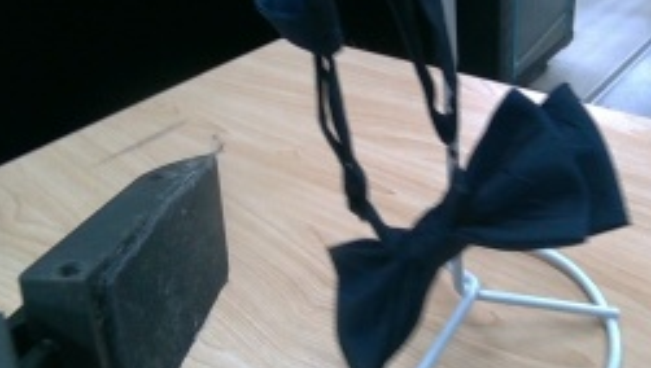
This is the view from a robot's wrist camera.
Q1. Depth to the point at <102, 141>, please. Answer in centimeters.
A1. About 52.2 cm.

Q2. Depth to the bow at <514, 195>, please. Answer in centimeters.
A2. About 14.5 cm.

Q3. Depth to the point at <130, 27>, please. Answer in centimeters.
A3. About 113.2 cm.

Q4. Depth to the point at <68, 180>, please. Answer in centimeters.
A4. About 47.4 cm.

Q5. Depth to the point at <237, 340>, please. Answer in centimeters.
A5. About 30.6 cm.

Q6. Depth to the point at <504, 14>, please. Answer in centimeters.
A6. About 144.4 cm.

